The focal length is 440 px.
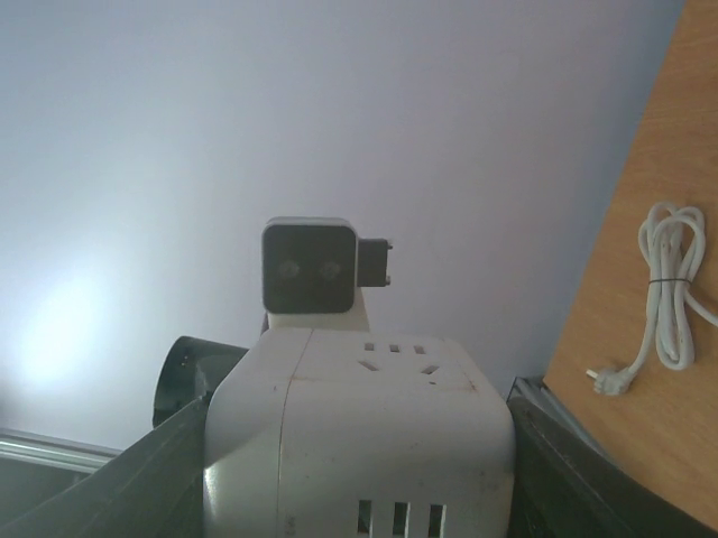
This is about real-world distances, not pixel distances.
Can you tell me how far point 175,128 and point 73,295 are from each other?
0.314 meters

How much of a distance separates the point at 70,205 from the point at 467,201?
591mm

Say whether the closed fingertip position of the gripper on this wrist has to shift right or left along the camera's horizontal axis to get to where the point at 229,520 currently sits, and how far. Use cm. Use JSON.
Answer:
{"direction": "left", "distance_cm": 2.4}

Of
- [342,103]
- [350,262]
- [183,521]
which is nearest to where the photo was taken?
[183,521]

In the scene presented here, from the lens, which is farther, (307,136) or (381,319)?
(381,319)

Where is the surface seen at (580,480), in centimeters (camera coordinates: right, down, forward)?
(3.2, 3.1, 6.3)

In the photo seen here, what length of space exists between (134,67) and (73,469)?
2.136 feet

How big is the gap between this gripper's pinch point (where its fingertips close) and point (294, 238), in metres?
0.109

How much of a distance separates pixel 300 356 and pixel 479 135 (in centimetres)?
59.8

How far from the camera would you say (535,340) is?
0.707 meters

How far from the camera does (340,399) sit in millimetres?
83

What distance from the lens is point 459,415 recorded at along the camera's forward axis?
82 mm

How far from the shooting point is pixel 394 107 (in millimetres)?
618

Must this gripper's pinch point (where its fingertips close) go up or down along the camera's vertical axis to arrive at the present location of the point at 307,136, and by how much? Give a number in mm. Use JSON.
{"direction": "up", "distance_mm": 218}

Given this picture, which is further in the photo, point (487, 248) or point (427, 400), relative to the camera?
point (487, 248)

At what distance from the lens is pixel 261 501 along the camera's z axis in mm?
79

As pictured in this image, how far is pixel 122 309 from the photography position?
0.694m

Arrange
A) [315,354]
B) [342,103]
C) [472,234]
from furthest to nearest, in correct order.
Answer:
[472,234]
[342,103]
[315,354]

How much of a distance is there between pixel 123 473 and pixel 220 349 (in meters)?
0.233

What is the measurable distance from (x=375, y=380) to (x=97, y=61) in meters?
0.695

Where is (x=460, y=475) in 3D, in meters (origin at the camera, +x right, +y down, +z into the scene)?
(0.019, 0.037, 0.078)

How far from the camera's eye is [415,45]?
1.960 ft

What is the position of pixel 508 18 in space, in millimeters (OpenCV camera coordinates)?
(207, -335, 591)

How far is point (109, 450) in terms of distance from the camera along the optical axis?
2.463 feet

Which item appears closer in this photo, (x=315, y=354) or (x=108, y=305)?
(x=315, y=354)

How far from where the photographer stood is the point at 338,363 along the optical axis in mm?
98

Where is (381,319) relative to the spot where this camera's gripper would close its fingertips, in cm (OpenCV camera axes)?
(4.1, 5.2, 60.3)
